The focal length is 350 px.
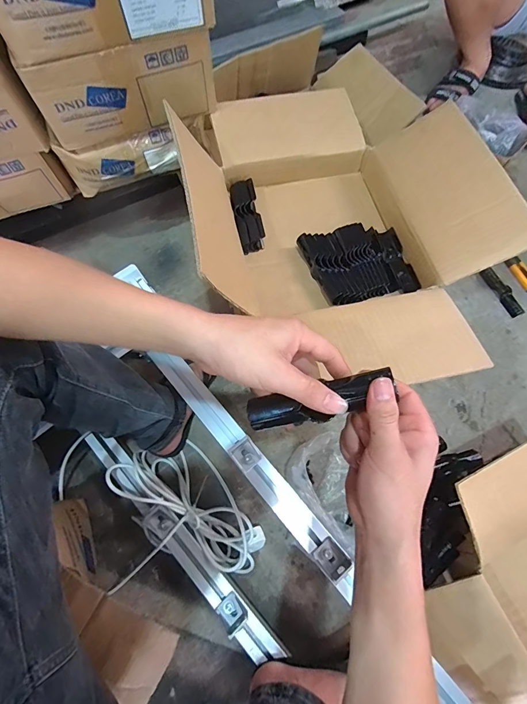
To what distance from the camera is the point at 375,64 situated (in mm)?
758

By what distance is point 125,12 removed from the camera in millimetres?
444

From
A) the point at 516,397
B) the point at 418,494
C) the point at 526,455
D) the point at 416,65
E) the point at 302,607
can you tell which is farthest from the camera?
the point at 416,65

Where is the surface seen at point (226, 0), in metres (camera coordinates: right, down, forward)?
(-0.117, -1.109, 1.117)

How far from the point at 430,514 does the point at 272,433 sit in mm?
307

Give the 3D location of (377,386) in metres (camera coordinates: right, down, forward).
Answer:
(0.090, 0.027, 0.278)

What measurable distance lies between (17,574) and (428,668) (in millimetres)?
348

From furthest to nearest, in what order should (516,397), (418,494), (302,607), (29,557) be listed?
(516,397)
(302,607)
(29,557)
(418,494)

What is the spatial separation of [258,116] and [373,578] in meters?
0.679

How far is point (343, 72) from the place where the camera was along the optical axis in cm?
78.8

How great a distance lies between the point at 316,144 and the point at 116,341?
55.0 centimetres

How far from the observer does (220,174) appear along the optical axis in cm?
61.1

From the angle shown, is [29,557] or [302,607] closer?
[29,557]

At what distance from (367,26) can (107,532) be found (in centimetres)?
162.1

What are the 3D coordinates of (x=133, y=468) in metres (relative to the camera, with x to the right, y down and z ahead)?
(-0.225, 0.202, 0.613)

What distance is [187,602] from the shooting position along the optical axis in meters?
0.591

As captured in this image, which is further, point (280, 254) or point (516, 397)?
point (516, 397)

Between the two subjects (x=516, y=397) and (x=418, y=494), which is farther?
(x=516, y=397)

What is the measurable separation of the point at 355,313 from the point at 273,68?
616 millimetres

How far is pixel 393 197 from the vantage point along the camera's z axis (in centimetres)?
62.0

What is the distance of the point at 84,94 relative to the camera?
522 millimetres

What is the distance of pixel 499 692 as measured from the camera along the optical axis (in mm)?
474

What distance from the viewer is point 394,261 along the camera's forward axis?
0.600 metres
